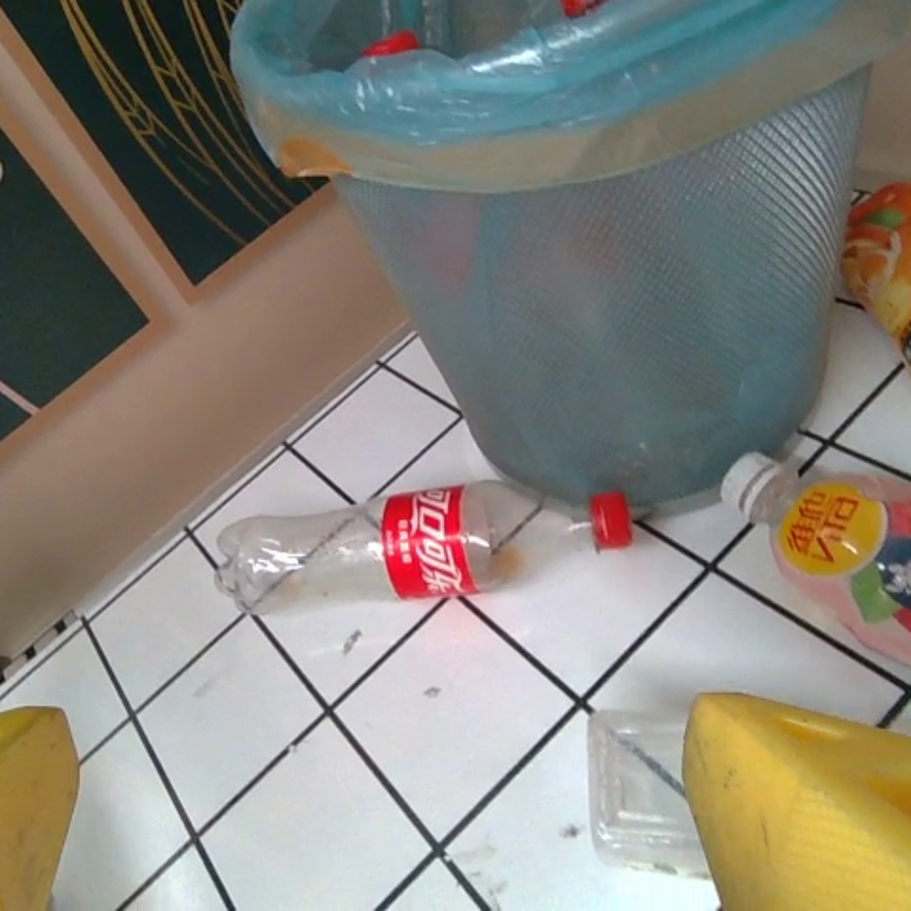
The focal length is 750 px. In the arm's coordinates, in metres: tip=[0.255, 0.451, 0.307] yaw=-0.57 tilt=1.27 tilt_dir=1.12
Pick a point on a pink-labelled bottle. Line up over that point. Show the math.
Pink-labelled bottle: at (872, 558)
Going straight down, the gripper lands: below the picture
Error right in the picture ≈ 0.135 m
Error up in the picture ≈ 0.146 m
Picture right, in the arm's axes = (cos(yaw), sin(yaw)) = (cos(-0.57), sin(-0.57)) = (0.842, -0.540)
Picture up, in the arm's axes = (-sin(yaw), cos(yaw)) = (0.540, 0.842)
Move = error right × picture right + error up × picture up = 0.135 × (0.842, -0.540) + 0.146 × (0.540, 0.842) = (0.193, 0.050) m
Goal = tip + move = (0.255, 0.451) + (0.193, 0.050) = (0.448, 0.501) m
Distance to move = √(0.193² + 0.050²) = 0.199 m
Lined up before moving (within 0.02 m)? 0.199 ≥ 0.02, so no
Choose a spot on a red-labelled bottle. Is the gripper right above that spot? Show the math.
Red-labelled bottle: at (407, 547)
Going straight down, the gripper lands: below the picture
Error right in the picture ≈ -0.065 m
Error up in the picture ≈ 0.214 m
Picture right, in the arm's axes = (cos(yaw), sin(yaw)) = (cos(-0.57), sin(-0.57)) = (0.842, -0.540)
Picture up, in the arm's axes = (-sin(yaw), cos(yaw)) = (0.540, 0.842)
Move = error right × picture right + error up × picture up = -0.065 × (0.842, -0.540) + 0.214 × (0.540, 0.842) = (0.061, 0.215) m
Goal = tip + move = (0.255, 0.451) + (0.061, 0.215) = (0.316, 0.666) m
Distance to move = √(0.061² + 0.215²) = 0.223 m
Lined up (within 0.02 m)? 0.223 ≥ 0.02, so no
